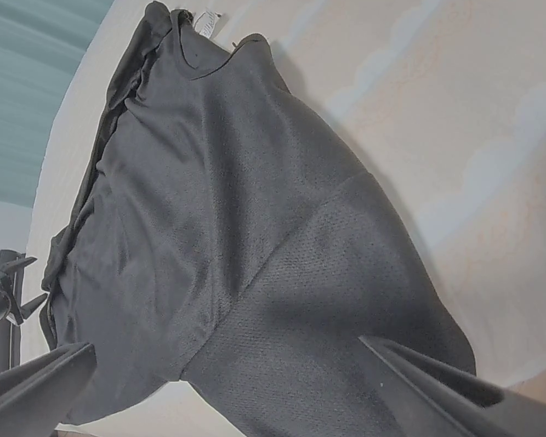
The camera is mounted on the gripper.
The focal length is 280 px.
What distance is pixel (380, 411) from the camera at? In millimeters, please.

96

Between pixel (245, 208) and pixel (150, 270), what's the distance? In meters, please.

0.114

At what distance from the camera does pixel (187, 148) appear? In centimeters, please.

21.2

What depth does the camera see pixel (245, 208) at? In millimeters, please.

160

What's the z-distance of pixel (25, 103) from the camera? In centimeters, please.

131.4

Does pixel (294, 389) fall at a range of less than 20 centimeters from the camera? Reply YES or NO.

YES

